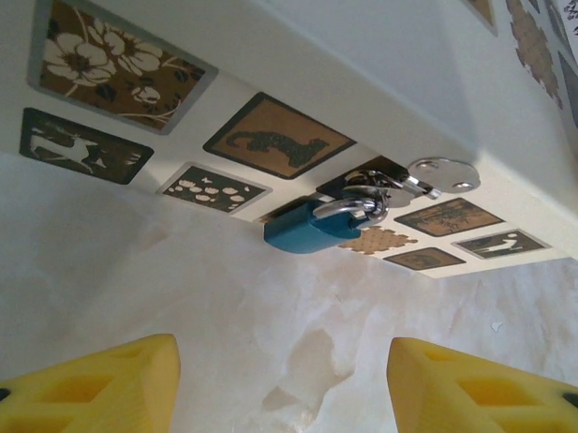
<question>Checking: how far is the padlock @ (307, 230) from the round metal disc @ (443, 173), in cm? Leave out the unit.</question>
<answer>5</answer>
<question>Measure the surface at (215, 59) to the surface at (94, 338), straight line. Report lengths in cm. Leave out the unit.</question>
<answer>8</answer>
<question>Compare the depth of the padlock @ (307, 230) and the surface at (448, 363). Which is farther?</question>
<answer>padlock @ (307, 230)</answer>
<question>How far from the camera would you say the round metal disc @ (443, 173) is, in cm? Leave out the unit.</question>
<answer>9</answer>
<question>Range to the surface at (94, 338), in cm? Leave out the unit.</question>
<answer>10</answer>
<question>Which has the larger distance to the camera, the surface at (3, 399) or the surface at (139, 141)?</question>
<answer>surface at (139, 141)</answer>
